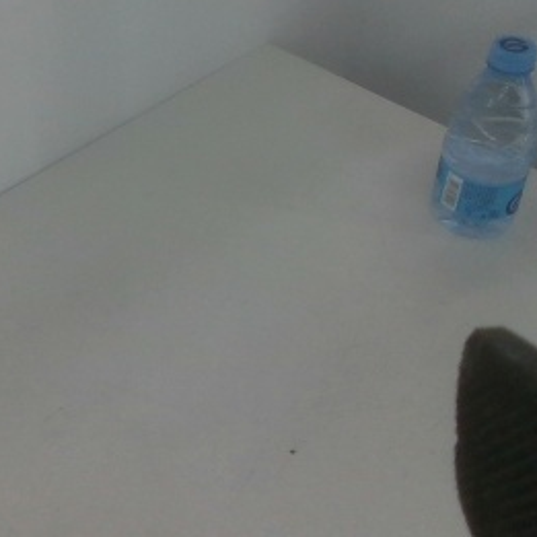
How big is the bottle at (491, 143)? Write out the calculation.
Actual size: about 14.7 cm
Edges: (464, 233), (522, 40)
Size in pixels = sqrt((522 - 464)^2 + (233 - 40)^2) = 202 px
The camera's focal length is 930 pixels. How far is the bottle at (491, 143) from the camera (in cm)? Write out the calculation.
Depth = focal length * actual size / size in pixels = 930 * 14.7 / 202 = 67.7 cm
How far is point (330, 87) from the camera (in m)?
0.912
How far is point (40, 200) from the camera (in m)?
0.765
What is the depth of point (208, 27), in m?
0.858
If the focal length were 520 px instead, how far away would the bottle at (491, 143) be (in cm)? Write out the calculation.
Depth = focal length * actual size / size in pixels = 520 * 14.7 / 202 = 37.8 cm
